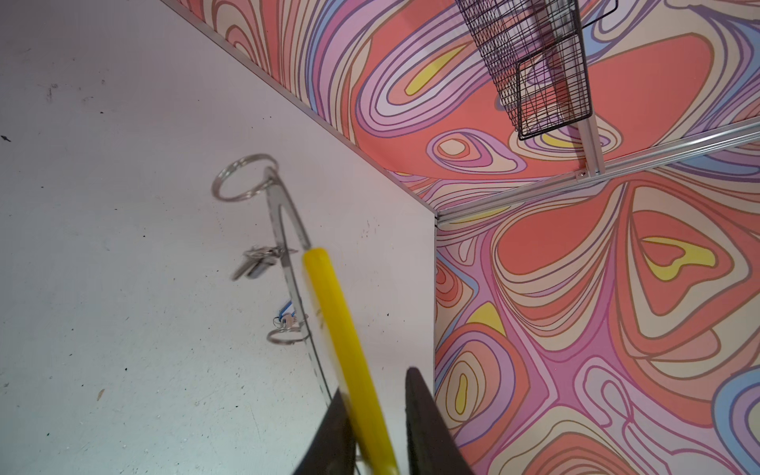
<question>Left/right offset of the yellow segment near x=357, y=388 with respect to the end effector? Answer in a sentence.</question>
<answer>The off-center distance of the yellow segment near x=357, y=388 from the gripper centerline is 0.5 cm to the left.</answer>
<question>Can you tell how far the yellow segment near x=357, y=388 is from the camera? Answer in a sentence.</question>
<answer>The yellow segment near x=357, y=388 is at a depth of 6.6 cm.</answer>
